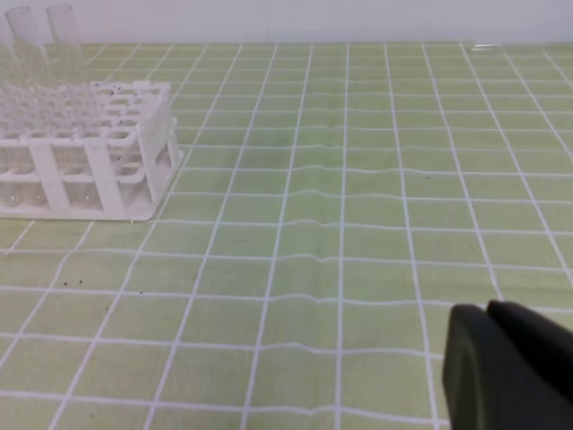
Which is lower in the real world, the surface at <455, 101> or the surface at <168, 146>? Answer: The surface at <455, 101>
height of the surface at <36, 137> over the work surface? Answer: 63 millimetres
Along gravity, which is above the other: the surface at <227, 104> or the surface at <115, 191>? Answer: The surface at <115, 191>
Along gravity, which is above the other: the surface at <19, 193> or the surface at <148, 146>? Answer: The surface at <148, 146>
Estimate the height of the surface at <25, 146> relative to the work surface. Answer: 59 millimetres
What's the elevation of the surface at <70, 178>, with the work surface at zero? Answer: 34 millimetres
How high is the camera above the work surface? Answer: 229 millimetres
